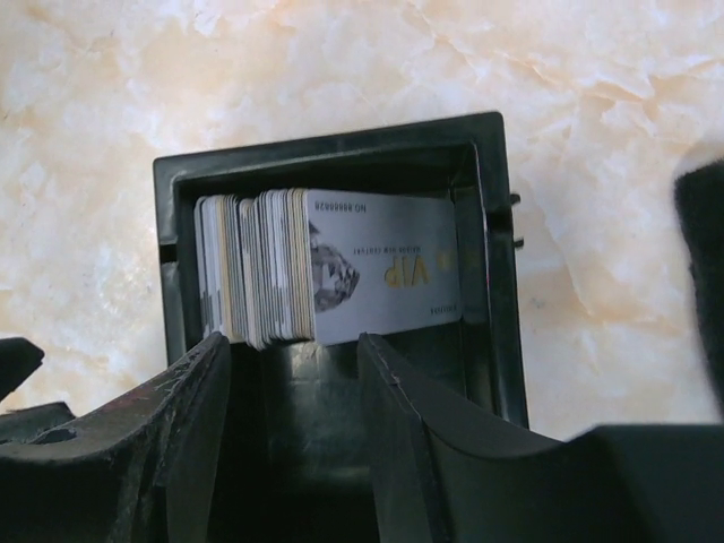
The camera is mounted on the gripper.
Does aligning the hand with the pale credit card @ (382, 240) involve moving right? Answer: yes
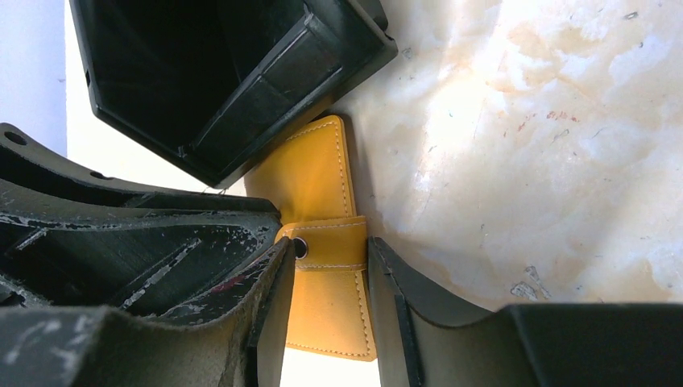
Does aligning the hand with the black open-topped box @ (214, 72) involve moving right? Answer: no
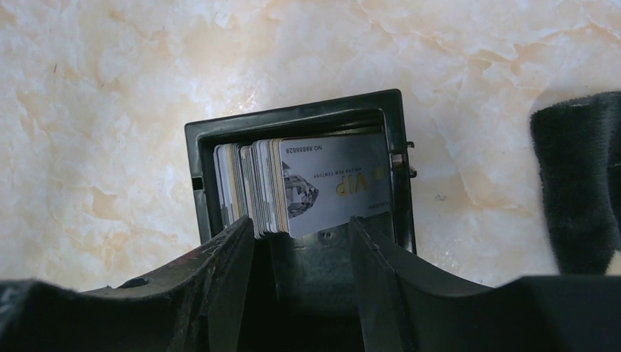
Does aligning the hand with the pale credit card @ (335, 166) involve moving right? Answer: yes
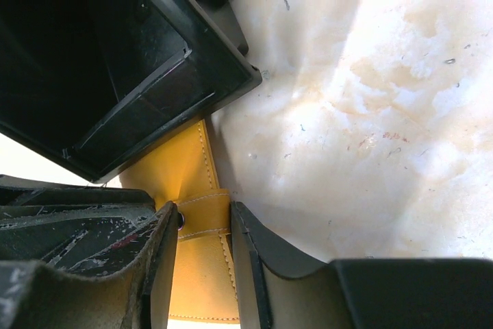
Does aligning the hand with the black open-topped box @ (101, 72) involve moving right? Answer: no
